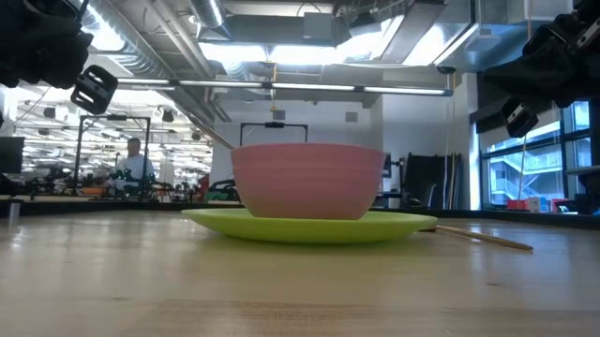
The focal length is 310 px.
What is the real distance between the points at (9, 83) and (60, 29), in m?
0.13
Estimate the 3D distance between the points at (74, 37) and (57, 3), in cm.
8.7
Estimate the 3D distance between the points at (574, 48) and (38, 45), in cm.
55.0
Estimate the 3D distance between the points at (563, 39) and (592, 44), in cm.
5.7
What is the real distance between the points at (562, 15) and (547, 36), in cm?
2.6
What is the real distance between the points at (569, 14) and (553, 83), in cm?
10.0
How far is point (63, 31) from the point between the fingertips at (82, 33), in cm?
1.5
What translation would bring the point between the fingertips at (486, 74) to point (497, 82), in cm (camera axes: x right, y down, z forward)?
1.3, 1.1, -0.2
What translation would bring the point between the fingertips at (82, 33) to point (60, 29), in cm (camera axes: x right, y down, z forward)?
-1.6, 0.0, -0.7
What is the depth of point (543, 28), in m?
0.39
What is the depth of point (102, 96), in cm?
39.1
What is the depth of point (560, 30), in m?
0.38
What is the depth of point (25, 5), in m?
0.30
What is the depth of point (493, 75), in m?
0.36
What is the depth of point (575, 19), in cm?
36.3
